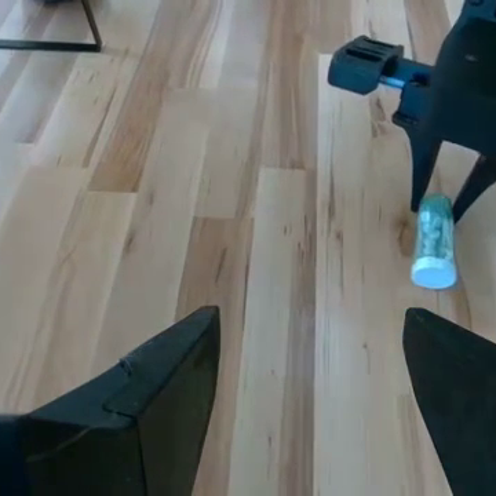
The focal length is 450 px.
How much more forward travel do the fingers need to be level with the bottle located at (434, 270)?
About 6.1 inches along the axis.
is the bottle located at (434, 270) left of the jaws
No.
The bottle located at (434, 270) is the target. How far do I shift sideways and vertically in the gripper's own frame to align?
Move 3.3 inches to the right and 1.9 inches down.
